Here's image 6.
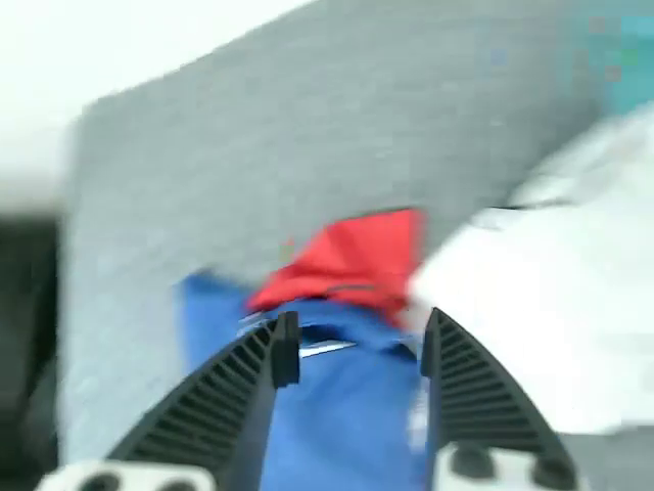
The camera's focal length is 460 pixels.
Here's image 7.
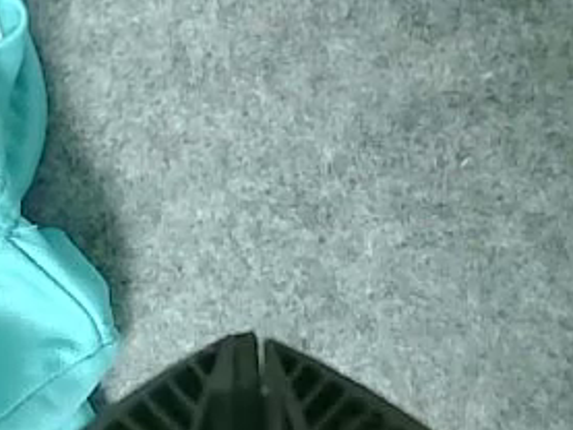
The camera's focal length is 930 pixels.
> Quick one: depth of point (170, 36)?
25.6 cm
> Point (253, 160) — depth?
25.7 cm
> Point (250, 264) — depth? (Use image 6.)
40.2 cm
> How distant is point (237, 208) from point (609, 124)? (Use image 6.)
29.5 cm
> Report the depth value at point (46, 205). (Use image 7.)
26.3 cm
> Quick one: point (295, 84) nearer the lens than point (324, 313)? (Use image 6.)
nope
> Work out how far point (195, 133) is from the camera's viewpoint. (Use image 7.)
25.7 cm
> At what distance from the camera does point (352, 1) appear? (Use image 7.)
25.1 cm
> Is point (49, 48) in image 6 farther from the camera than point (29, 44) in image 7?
yep
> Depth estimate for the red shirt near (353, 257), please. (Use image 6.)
33.9 cm
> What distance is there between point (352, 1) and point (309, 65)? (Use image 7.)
2.1 cm
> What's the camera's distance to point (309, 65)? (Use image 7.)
25.3 cm
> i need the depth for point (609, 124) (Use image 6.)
30.5 cm
